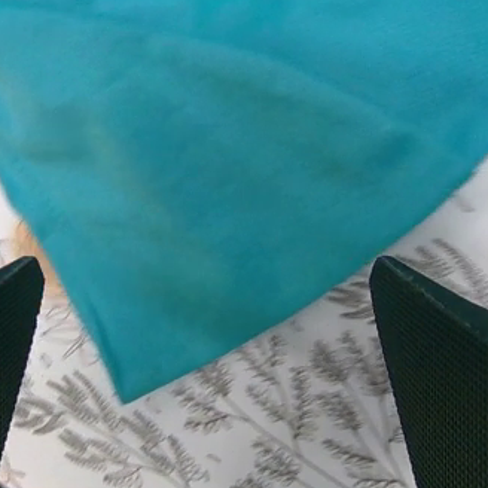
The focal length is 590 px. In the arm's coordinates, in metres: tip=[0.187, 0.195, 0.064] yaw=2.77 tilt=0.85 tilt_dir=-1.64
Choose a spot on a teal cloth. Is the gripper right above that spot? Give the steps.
Teal cloth: at (244, 48)
Going straight down, the gripper lands at: (252, 243)
Offset right in the picture ≈ -0.002 m
Offset up in the picture ≈ 0.064 m
Picture right, in the arm's axes = (cos(yaw), sin(yaw)) = (cos(2.77), sin(2.77)) = (-0.932, 0.363)
Picture up, in the arm's axes = (-sin(yaw), cos(yaw)) = (-0.363, -0.932)
Move = offset right × picture right + offset up × picture up = -0.002 × (-0.932, 0.363) + 0.064 × (-0.363, -0.932) = (-0.021, -0.060) m
Target = tip + move = (0.187, 0.195) + (-0.021, -0.060) = (0.166, 0.135) m
Distance to move = √((-0.021)² + (-0.060)²) = 0.064 m
Lined up (within 0.02 m)? 0.064 ≥ 0.02, so no
